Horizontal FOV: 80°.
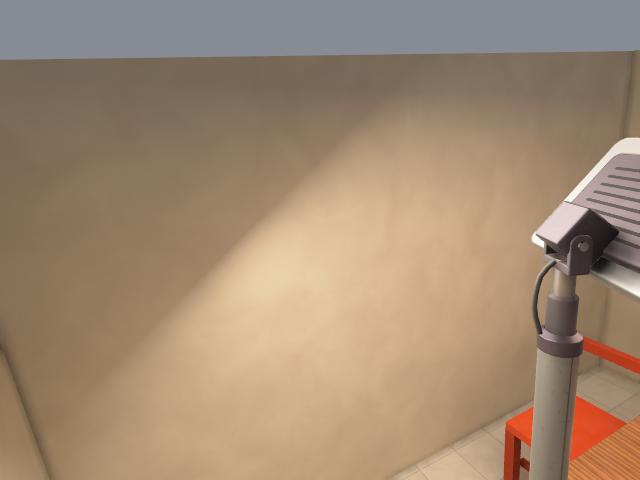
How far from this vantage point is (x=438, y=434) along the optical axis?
2.533 m

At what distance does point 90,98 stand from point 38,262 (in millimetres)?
614

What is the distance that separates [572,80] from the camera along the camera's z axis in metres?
2.405

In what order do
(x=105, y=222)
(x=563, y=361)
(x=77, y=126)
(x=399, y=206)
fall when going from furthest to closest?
(x=399, y=206) → (x=105, y=222) → (x=77, y=126) → (x=563, y=361)

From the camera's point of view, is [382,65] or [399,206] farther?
[399,206]

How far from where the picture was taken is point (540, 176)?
8.058 feet

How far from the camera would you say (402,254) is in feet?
6.875

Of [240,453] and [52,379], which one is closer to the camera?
[52,379]

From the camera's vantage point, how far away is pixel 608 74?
254.5 cm

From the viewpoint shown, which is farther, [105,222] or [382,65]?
[382,65]

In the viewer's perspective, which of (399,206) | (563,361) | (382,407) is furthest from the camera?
(382,407)

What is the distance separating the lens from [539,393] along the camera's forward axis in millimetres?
566

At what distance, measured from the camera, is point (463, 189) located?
7.195 feet

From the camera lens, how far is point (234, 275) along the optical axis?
1706mm

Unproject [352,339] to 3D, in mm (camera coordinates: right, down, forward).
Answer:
(175, 535, 2064)

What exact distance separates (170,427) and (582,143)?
2.974 metres

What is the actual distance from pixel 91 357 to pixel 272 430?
3.095 feet

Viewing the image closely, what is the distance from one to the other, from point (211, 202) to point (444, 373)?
1805mm

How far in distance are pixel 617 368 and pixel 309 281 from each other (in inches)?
113.86

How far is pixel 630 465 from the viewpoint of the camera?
1478 mm

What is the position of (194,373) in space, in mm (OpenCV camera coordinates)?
(-562, 597, 1717)

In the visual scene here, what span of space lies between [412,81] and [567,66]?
1.192 metres

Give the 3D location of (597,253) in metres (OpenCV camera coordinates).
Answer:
(0.350, 0.017, 0.483)
